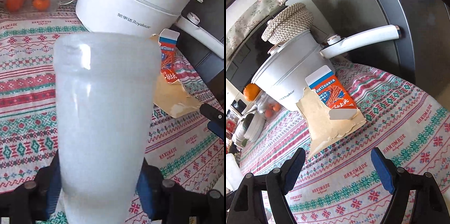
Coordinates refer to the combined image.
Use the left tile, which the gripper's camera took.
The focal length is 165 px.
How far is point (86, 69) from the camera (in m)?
0.066
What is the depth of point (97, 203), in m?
0.094
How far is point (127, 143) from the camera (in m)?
0.080
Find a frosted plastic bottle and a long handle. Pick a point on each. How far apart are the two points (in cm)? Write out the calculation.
Frosted plastic bottle: pixel (102, 131), depth: about 7.6 cm
Long handle: pixel (206, 38), depth: about 31.9 cm
Gap across the image: about 33.5 cm
Depth gap = 31.9 - 7.6 = 24.3 cm
Straight-line distance = sqrt(gap across the image^2 + depth gap^2) = sqrt(33.5^2 + 24.3^2) = 41.4 cm
